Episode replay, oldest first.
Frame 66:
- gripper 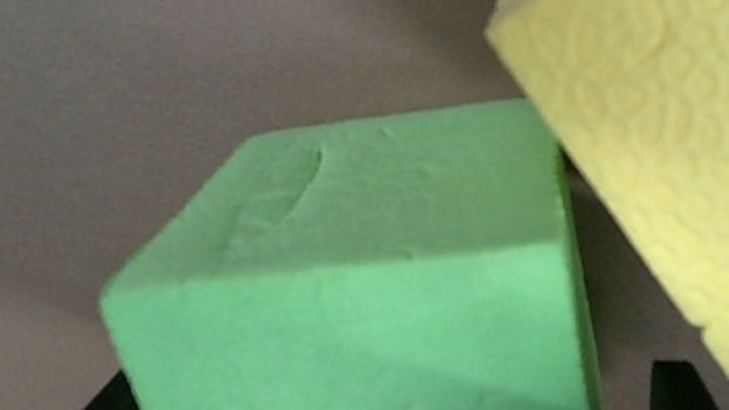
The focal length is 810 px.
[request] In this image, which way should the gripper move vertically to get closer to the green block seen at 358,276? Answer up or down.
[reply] up
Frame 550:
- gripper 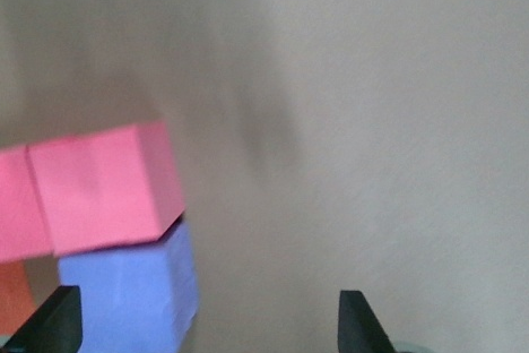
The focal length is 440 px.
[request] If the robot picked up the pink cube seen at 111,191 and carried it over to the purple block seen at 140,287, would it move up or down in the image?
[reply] down
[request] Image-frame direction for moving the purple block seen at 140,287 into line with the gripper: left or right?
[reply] right
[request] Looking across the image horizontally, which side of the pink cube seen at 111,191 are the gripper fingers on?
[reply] right
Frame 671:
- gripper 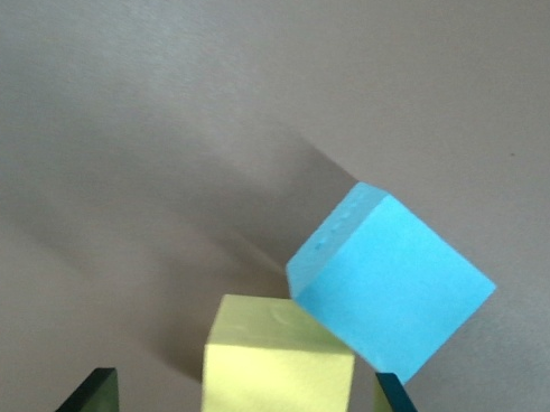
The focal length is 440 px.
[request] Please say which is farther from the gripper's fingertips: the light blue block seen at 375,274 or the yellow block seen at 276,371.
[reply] the light blue block
